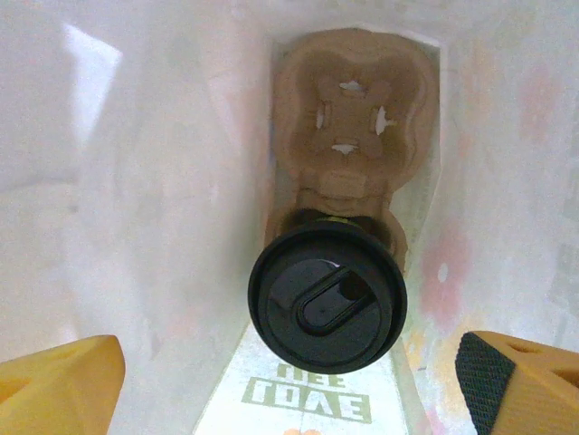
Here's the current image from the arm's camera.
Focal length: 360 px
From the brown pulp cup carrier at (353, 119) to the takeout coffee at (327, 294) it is 15 centimeters.
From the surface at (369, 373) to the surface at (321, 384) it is 3 centimeters.
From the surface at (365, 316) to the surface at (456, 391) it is 5 centimeters.
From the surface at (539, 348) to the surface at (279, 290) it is 13 centimeters.
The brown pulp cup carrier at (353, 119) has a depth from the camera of 28 centimeters.
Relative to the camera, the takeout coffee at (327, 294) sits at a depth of 19 centimeters.
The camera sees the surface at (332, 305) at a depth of 19 centimeters.
